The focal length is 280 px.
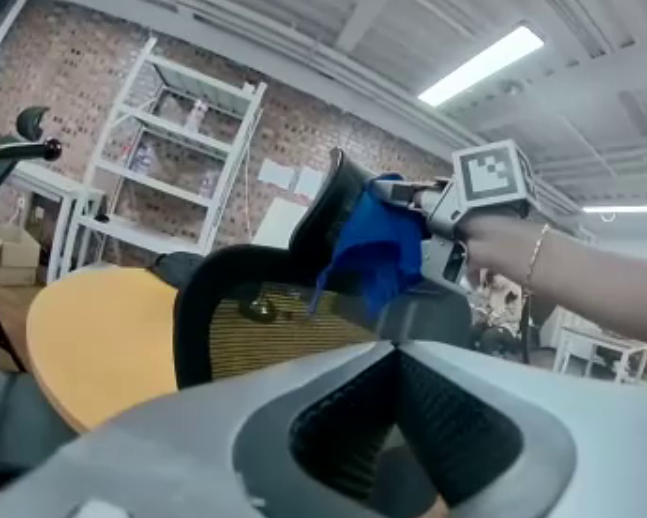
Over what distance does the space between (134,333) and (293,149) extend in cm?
243.5

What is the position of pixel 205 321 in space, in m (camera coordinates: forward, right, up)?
(0.284, -0.117, -0.063)

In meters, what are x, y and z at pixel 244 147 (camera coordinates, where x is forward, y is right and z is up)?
(2.550, -0.771, 1.018)

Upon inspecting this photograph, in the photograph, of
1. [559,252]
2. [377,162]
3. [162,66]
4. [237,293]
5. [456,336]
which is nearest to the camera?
[559,252]

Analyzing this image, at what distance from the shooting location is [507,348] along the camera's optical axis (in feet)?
8.76

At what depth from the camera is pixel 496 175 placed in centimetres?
22.9

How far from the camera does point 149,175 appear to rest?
2428mm

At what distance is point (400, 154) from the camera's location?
299.0cm

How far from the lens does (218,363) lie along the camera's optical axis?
0.975 feet

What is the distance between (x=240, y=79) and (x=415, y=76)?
1.81 m

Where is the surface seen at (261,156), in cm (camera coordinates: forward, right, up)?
(263.1, -61.9, 95.7)

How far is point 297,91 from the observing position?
2.59 m

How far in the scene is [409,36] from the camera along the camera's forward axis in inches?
75.53

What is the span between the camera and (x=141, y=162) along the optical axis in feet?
6.35

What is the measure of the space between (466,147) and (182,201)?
307.1cm

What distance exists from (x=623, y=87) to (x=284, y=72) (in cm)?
304.4

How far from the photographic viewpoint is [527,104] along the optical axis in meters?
1.91

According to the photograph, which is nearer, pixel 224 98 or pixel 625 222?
pixel 224 98

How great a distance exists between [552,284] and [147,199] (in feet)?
9.63

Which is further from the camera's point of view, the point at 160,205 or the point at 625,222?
the point at 625,222

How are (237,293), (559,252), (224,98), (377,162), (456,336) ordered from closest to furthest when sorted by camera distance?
(559,252) → (237,293) → (456,336) → (224,98) → (377,162)

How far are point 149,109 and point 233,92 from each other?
39.76 inches

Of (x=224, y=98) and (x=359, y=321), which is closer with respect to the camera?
(x=359, y=321)
